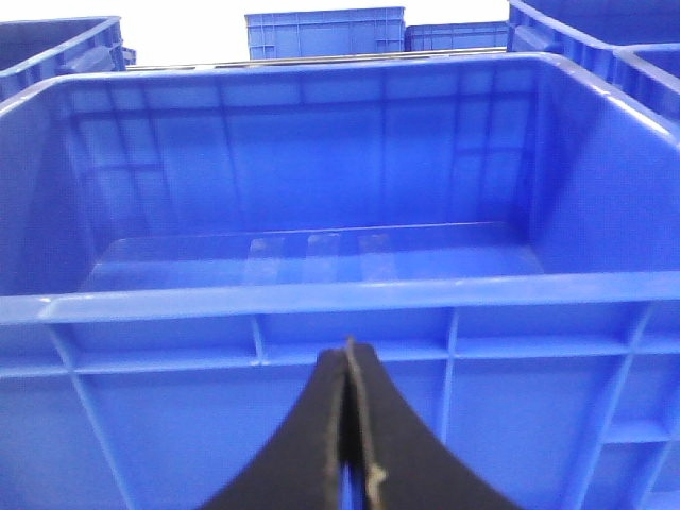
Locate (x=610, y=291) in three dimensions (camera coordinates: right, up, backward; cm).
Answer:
(8.3, -1.5, -16.3)

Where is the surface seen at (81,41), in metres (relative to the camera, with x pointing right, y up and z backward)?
(-0.276, 0.212, -0.552)

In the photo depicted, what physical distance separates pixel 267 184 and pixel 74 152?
15.8 centimetres

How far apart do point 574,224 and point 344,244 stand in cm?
19.0

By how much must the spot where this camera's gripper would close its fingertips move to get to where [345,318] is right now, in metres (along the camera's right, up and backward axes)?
(0.000, 0.007, -0.057)

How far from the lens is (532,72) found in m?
0.413

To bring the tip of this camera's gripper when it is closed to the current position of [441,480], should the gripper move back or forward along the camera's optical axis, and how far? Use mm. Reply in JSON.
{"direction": "back", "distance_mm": 51}

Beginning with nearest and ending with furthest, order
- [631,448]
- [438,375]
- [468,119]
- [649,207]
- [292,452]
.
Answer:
[292,452] < [438,375] < [631,448] < [649,207] < [468,119]

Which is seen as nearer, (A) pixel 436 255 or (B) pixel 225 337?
(B) pixel 225 337

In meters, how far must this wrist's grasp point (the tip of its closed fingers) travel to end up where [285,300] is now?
0.054

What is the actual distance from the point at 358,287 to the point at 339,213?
1.027 feet

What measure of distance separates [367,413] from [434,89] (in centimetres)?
37.6

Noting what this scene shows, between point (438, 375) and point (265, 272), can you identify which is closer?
point (438, 375)

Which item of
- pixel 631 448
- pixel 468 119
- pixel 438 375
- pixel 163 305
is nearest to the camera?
pixel 163 305

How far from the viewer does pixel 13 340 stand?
181 millimetres

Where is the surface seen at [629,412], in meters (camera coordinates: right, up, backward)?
(0.110, -0.065, -0.202)

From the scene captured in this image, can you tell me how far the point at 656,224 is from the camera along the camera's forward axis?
276 mm

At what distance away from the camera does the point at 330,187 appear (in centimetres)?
46.6

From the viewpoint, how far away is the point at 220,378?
19.2 cm

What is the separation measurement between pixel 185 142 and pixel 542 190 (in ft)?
0.979

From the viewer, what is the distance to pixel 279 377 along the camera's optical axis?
0.190 meters

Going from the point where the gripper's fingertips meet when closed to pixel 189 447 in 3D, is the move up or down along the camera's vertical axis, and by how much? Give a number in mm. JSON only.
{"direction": "down", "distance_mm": 51}

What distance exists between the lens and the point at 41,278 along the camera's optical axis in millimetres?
384

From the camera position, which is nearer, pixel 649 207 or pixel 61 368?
pixel 61 368

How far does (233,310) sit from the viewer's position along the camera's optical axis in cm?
16.4

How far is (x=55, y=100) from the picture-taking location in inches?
16.25

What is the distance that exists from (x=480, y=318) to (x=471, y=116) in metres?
0.296
